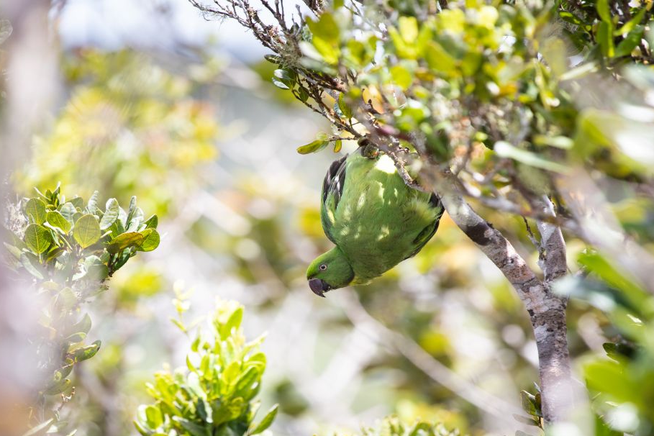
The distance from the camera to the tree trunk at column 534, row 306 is 39.1 inches.
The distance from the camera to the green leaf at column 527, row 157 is 29.9 inches.
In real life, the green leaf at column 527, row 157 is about 2.7 inches long.
